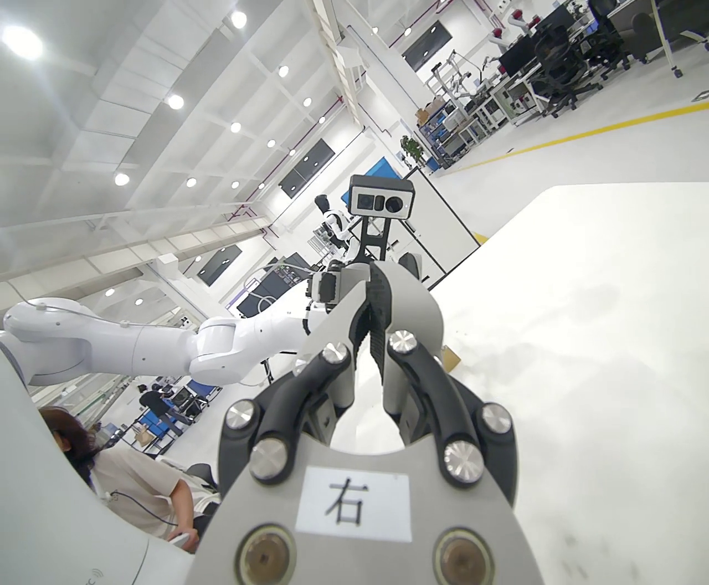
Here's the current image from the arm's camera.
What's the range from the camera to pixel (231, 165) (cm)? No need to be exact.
approximately 547 cm
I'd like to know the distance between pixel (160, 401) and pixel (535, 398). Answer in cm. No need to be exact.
approximately 616 cm
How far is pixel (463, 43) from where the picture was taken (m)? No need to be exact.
approximately 5.47 m
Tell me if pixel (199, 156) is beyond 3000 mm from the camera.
yes
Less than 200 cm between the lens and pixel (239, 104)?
no
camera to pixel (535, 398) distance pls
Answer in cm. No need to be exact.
approximately 26 cm
